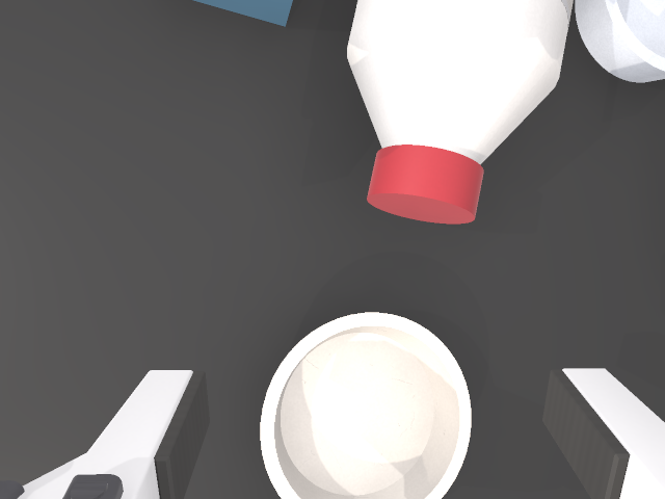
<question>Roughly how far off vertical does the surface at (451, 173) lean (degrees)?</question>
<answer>about 88 deg</answer>
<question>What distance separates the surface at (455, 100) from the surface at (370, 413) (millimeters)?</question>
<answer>about 97 mm</answer>
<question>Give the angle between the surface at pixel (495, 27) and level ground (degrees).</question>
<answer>about 32 deg</answer>
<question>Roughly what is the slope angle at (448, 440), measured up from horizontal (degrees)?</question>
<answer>about 76 deg</answer>
